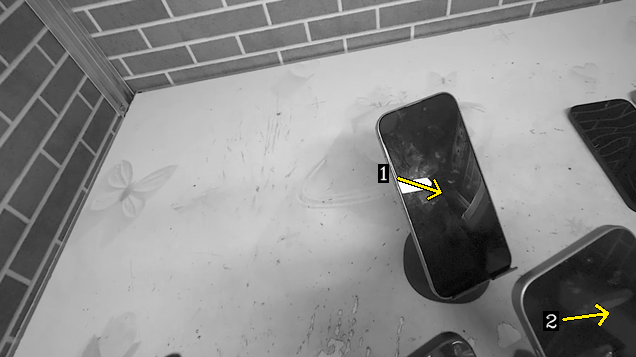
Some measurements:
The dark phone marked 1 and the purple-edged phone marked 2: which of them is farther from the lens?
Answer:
The dark phone.
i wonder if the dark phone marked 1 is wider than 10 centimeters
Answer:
No.
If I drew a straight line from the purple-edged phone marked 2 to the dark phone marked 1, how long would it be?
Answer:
12.6 centimeters.
